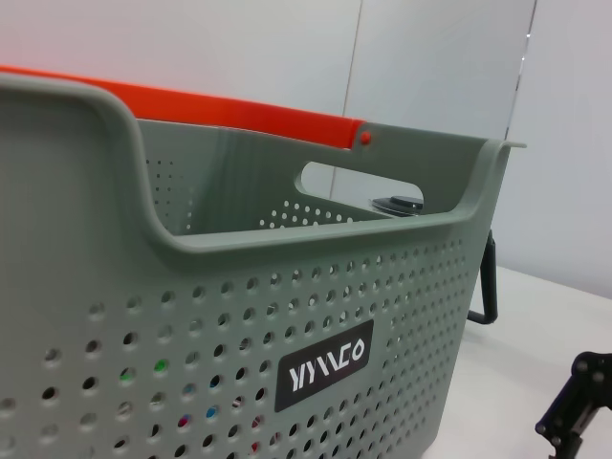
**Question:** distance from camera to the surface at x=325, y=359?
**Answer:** 22.2 centimetres

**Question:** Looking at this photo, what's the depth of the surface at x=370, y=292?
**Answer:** 23.6 centimetres

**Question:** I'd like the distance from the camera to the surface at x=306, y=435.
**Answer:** 22.5 centimetres

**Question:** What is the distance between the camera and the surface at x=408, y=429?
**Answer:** 30.6 centimetres

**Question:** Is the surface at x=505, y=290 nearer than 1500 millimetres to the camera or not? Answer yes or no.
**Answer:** yes

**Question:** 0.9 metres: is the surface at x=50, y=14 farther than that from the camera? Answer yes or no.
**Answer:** no

